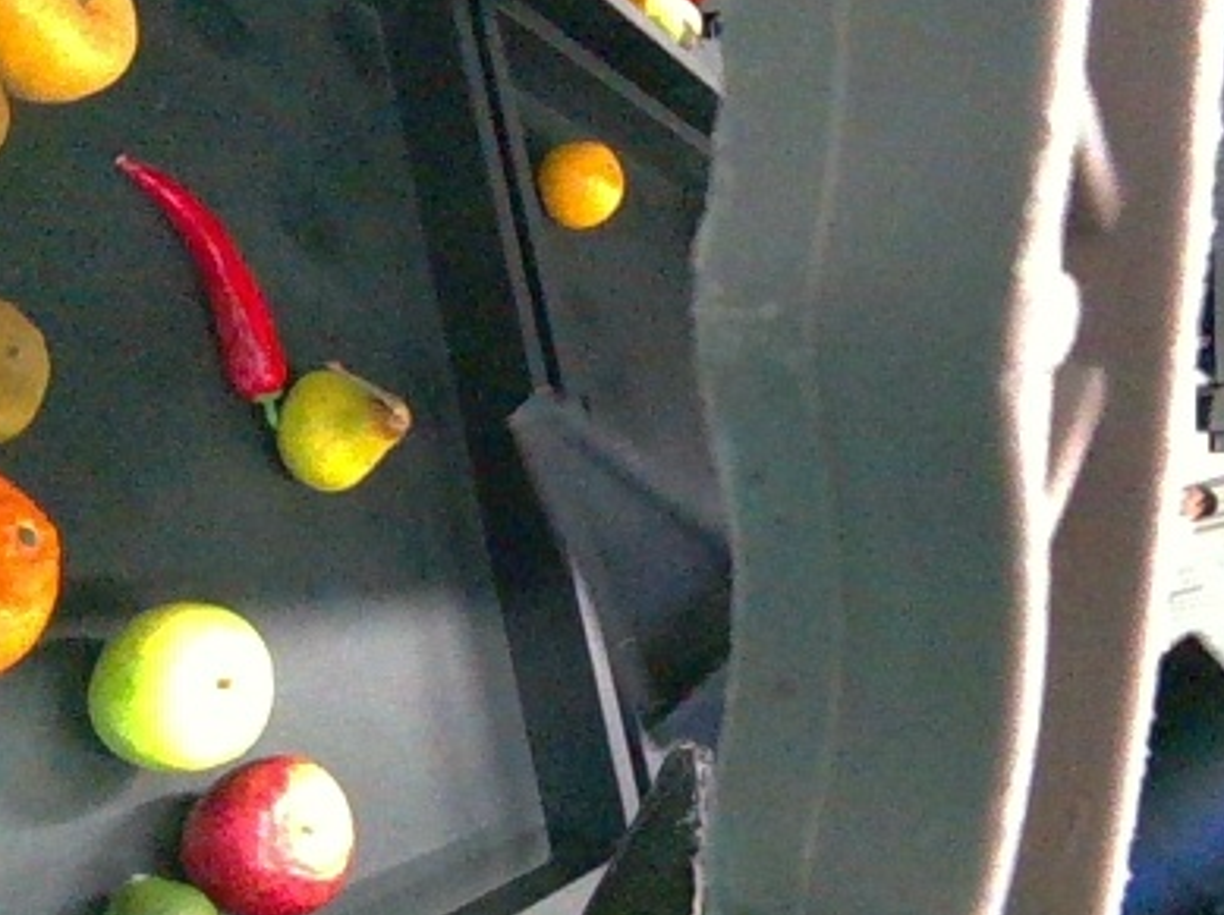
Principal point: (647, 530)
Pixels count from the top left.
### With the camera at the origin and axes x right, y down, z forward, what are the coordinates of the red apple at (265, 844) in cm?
-17.7, 15.0, 58.3

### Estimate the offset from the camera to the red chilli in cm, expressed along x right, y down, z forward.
-22.5, -11.2, 70.7

